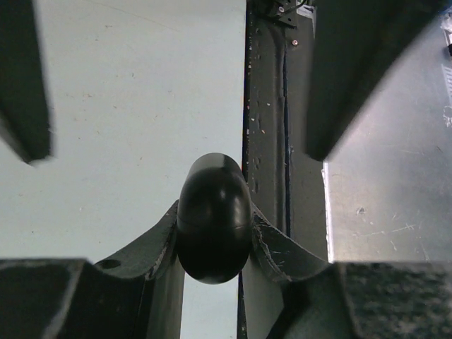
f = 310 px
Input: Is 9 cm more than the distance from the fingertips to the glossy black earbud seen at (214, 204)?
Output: Yep.
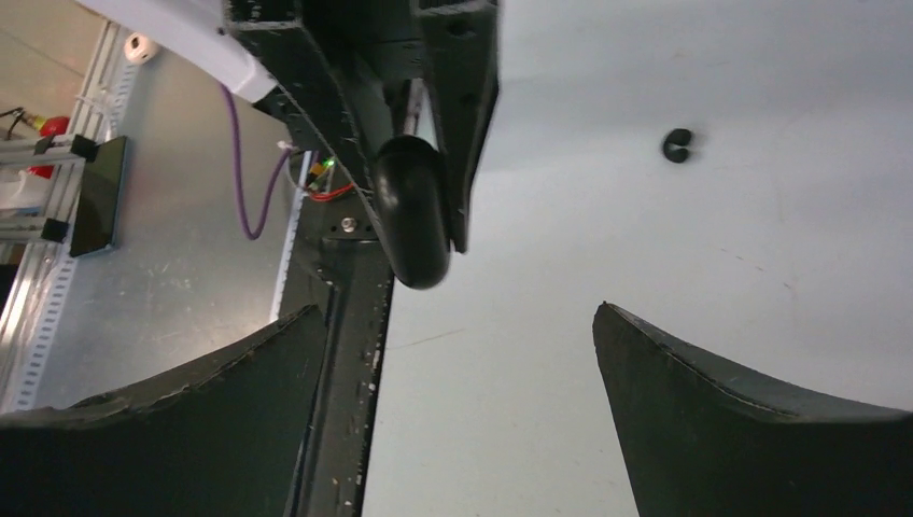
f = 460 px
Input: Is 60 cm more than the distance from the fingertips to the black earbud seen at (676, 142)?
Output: Yep.
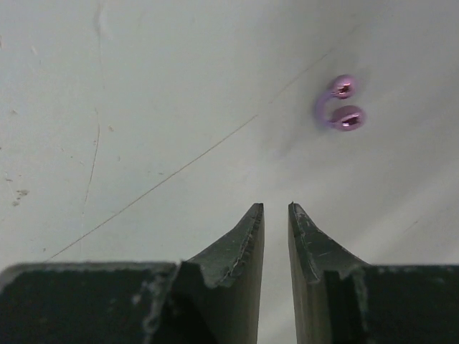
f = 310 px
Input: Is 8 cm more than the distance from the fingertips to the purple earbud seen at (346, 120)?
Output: Yep.
